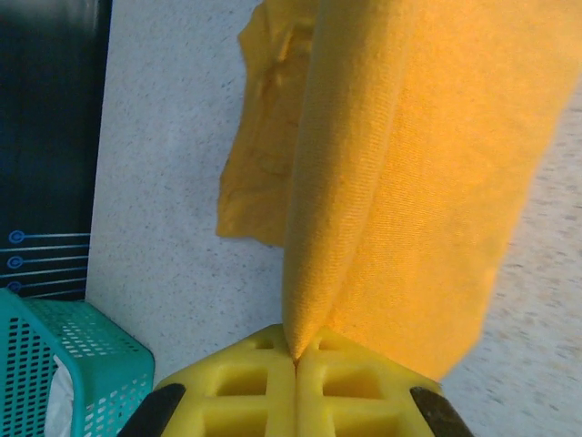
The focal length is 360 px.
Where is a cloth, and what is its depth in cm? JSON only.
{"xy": [435, 100], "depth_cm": 19.8}
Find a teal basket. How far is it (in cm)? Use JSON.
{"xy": [110, 366], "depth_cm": 37.6}
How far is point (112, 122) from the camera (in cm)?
49.2
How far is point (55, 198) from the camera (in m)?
0.513
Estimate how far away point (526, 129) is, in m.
0.199
